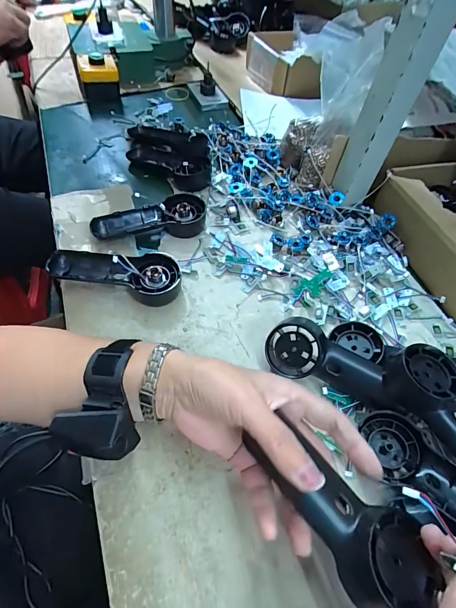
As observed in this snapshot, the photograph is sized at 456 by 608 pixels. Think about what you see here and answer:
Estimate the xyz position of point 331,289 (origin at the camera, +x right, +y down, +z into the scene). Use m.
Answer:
(0.132, -0.019, 0.442)

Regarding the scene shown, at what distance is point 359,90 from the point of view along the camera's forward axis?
0.477m

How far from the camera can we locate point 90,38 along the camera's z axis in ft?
2.254

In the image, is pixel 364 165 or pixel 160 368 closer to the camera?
pixel 160 368

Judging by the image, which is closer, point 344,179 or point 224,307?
point 224,307

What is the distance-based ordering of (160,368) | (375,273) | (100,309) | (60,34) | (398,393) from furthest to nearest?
(60,34), (375,273), (100,309), (398,393), (160,368)

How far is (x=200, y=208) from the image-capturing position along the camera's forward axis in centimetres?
47.6

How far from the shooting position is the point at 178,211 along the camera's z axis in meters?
0.468

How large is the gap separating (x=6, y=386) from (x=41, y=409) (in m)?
0.035

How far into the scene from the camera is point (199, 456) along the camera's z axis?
0.322 metres

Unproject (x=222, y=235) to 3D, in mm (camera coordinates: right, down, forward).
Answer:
(-8, -96, 485)

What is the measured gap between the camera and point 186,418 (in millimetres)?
267

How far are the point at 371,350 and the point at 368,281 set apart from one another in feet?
0.418

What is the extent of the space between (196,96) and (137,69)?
0.144 metres

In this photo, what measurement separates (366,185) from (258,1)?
0.696 meters

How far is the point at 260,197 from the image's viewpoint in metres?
0.516

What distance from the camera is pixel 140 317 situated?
40.2 centimetres

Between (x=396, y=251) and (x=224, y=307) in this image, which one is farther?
(x=396, y=251)

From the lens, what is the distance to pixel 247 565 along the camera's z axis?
278mm

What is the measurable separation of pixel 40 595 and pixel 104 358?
0.248 metres

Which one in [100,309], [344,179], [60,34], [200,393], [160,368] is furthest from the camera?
[60,34]

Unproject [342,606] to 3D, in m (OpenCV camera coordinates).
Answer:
(0.088, 0.233, 0.267)

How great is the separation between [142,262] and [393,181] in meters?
0.367
